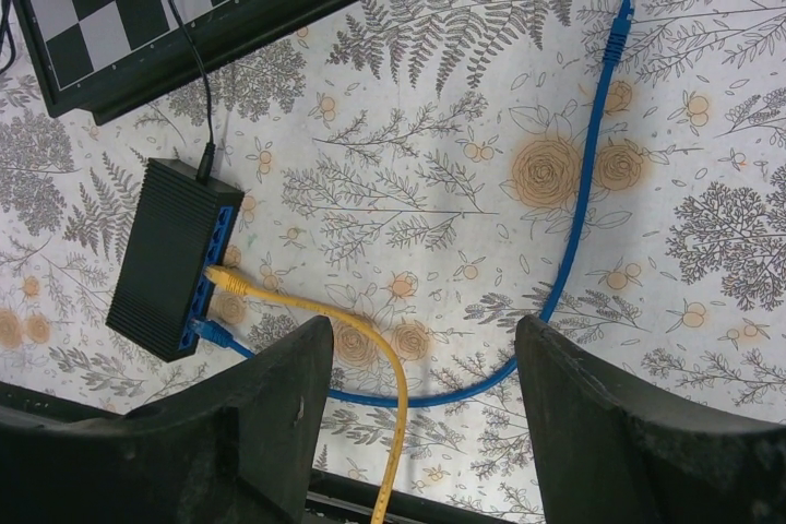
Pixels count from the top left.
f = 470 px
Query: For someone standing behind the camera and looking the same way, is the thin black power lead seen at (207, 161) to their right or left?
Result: left
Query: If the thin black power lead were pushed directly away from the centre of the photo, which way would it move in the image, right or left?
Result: left
